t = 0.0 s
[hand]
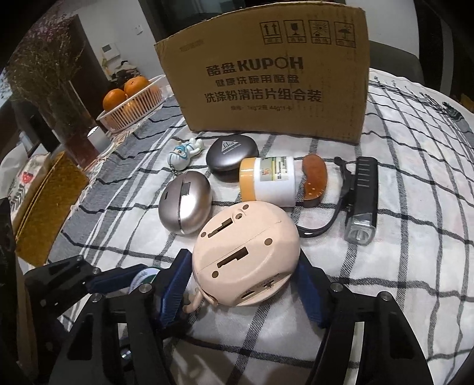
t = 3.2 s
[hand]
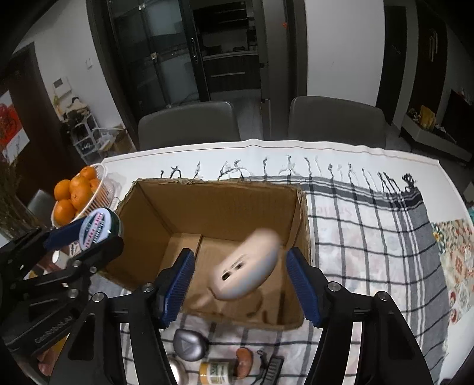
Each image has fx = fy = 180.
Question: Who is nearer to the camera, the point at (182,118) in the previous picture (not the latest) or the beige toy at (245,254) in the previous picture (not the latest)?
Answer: the beige toy at (245,254) in the previous picture (not the latest)

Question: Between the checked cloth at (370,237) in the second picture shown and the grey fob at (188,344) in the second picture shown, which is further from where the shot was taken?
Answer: the checked cloth

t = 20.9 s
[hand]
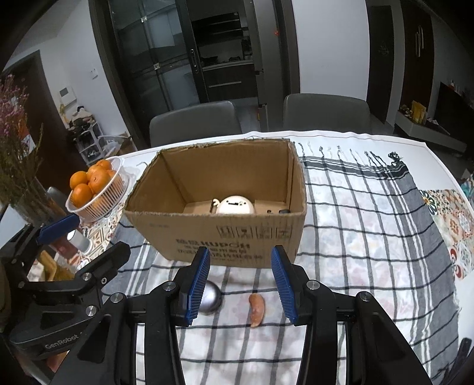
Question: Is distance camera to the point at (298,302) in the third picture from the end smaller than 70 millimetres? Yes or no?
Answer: no

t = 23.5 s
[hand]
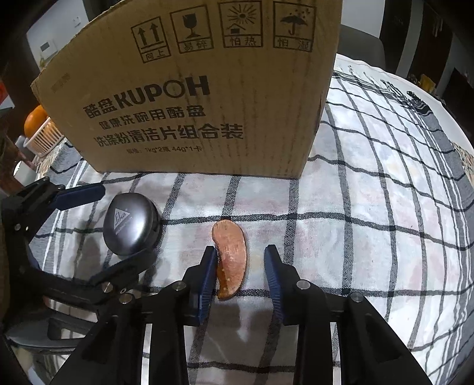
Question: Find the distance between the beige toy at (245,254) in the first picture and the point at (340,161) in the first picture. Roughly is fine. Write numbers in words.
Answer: one hundred twenty-two millimetres

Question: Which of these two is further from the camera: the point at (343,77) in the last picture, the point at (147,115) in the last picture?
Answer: the point at (343,77) in the last picture

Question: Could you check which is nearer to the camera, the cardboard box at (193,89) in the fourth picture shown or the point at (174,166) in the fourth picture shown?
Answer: the cardboard box at (193,89) in the fourth picture shown

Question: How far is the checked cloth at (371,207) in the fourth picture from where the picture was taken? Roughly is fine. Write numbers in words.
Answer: one hundred thirty-three millimetres

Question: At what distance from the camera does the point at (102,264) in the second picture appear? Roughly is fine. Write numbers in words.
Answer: ninety-six millimetres

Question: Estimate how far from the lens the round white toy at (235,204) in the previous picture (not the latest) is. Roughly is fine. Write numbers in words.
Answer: three hundred twenty-nine millimetres

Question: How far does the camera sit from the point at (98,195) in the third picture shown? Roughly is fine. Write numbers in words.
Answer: three hundred eighty-three millimetres

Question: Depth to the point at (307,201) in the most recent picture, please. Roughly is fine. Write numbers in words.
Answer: one hundred forty-one millimetres

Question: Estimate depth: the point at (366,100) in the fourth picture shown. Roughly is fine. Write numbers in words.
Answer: two hundred twelve millimetres

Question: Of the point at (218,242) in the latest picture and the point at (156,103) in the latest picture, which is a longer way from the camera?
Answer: the point at (218,242) in the latest picture

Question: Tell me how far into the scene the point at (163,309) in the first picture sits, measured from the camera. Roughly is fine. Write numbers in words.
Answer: sixty-four millimetres

